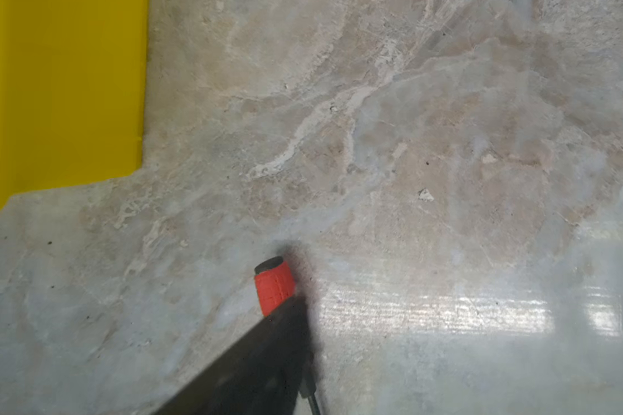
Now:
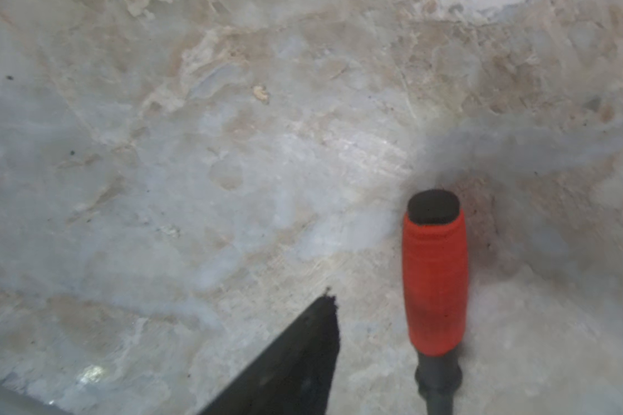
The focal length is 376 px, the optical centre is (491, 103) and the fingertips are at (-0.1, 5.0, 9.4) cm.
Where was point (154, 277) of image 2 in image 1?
[139, 379]
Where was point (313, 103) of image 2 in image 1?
[210, 238]
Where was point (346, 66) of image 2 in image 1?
[222, 214]
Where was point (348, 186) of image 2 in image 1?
[235, 275]
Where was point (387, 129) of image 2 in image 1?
[248, 237]
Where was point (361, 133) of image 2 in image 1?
[236, 245]
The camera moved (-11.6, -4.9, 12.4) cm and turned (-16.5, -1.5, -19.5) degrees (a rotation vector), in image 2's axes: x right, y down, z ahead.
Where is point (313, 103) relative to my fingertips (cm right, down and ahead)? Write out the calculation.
In image 1: (210, 238)
Lens distortion: small
Corrected for the turn = (210, 238) rotated by (16.5, 1.5, 19.5) degrees = (221, 31)
Parallax in x = 221 - 313 = -92 px
Pixels from centre = 221 - 491 = -270 px
Depth = (focal length * move right - pixels from centre * move ahead) / parallax = (376 * (-11.6) - (-270) * 12.4) / (-92) = (-4361.6 - (-3348)) / (-92) = -1013.6 / (-92) = 11.0 cm
Right of the camera = (x - centre x) * depth / focal length = (313 - 491) * 11.0 / 376 = -5.2 cm
Down from the camera = (y - centre y) * depth / focal length = (103 - 103) * 11.0 / 376 = 0.0 cm
From the fingertips = (right, down, depth) - fingertips = (-5.2, 0.0, 11.0) - (-0.1, 5.0, 9.4) = (-5.1, -5.0, 1.6) cm
Between the fingers? no
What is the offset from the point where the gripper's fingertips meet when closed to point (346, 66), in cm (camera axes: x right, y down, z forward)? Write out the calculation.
In image 1: (222, 214)
Lens distortion: small
Corrected for the turn = (222, 214) rotated by (16.5, 1.5, 19.5) degrees = (236, 13)
Parallax in x = 236 - 346 = -110 px
Pixels from centre = 236 - 491 = -255 px
Depth = (focal length * move right - pixels from centre * move ahead) / parallax = (376 * (-11.6) - (-255) * 12.4) / (-110) = (-4361.6 - (-3162)) / (-110) = -1199.6 / (-110) = 10.9 cm
Right of the camera = (x - centre x) * depth / focal length = (346 - 491) * 10.9 / 376 = -4.2 cm
Down from the camera = (y - centre y) * depth / focal length = (66 - 103) * 10.9 / 376 = -1.1 cm
From the fingertips = (right, down, depth) - fingertips = (-4.2, -1.1, 10.9) - (-0.1, 5.0, 9.4) = (-4.1, -6.1, 1.5) cm
Between the fingers? no
